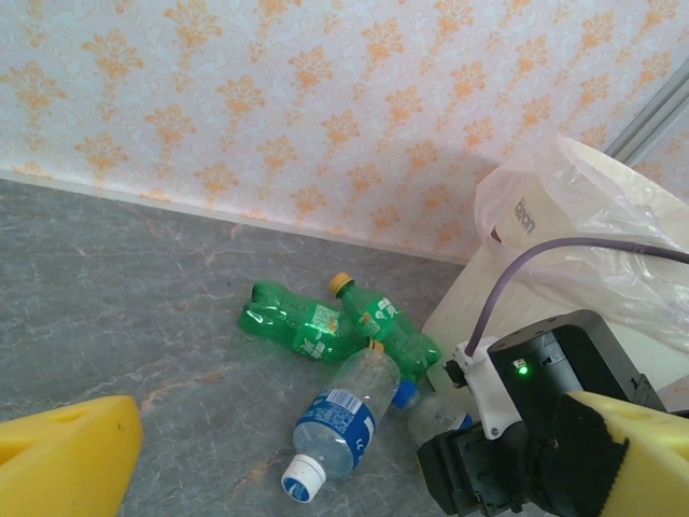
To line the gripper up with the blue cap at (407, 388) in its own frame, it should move 6.8 centimeters to the right and 25.2 centimeters down.
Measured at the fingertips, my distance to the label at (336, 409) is 29.3 centimeters.
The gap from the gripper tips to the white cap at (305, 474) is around 27.5 centimeters.
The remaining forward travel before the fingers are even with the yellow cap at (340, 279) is 40.5 centimeters.
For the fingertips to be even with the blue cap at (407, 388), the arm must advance 28.2 centimeters.
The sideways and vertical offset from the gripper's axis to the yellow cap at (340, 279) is 0.6 centimeters to the left and 18.6 centimeters down.
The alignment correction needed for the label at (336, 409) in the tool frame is 0.7 centimeters to the left and 20.7 centimeters down.
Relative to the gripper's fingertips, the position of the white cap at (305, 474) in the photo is lower.
